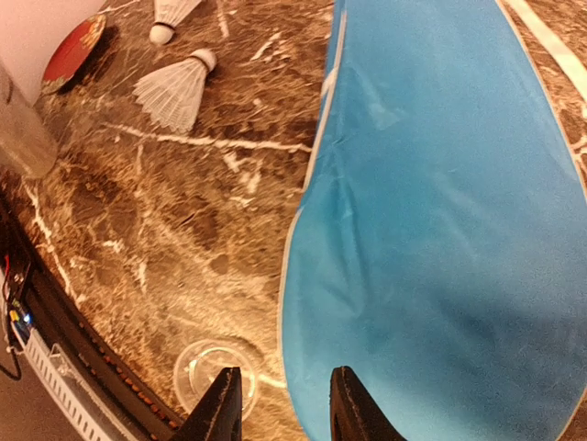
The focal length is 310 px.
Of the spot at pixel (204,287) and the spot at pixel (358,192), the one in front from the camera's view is the spot at pixel (358,192).
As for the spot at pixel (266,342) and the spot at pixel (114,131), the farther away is the spot at pixel (114,131).
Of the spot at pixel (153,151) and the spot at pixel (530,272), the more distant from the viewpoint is the spot at pixel (153,151).
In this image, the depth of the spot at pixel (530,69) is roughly 16.2cm.
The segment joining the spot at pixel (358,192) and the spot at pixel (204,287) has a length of 13.2cm.
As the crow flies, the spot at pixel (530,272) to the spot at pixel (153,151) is 31.7cm.
